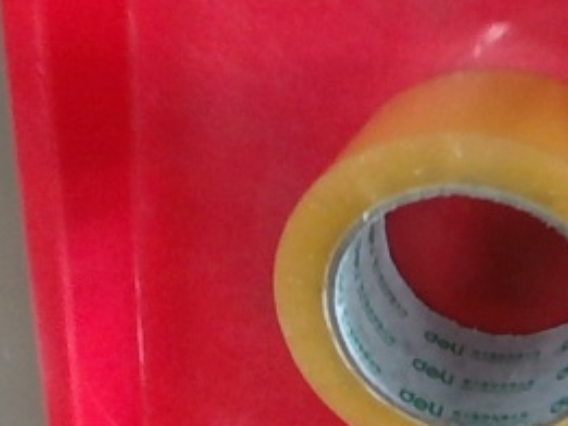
whats closer to the camera the point at column 85, row 164 or the surface at column 355, row 242 surface at column 355, row 242
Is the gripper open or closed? Can't tell, no gripper is visible
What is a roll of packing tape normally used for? Sealing boxes and packages
Which lies at the greater depth: the surface at column 553, row 214 or the surface at column 155, row 201? surface at column 155, row 201
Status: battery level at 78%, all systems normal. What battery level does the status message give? 78%
So how far away from us is the surface at column 266, row 366 in this picture in mm? Leave out the unit. 328
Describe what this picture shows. A roll of yellowish tape with a printed cardboard core sits on a shiny red surface, with a strip of grey along the left edge.
Tell me the distance from the camera to the surface at column 468, row 177. Report lengths in mm. Leave out the unit. 203
